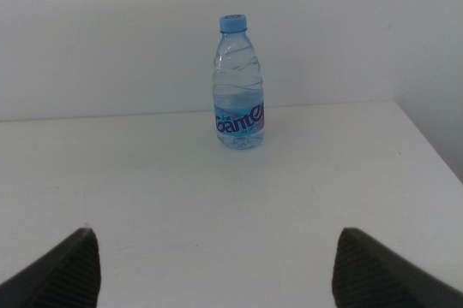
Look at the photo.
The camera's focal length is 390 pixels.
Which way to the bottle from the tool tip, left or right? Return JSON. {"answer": "right"}
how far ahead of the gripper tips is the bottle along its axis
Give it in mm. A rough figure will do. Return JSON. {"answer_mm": 371}
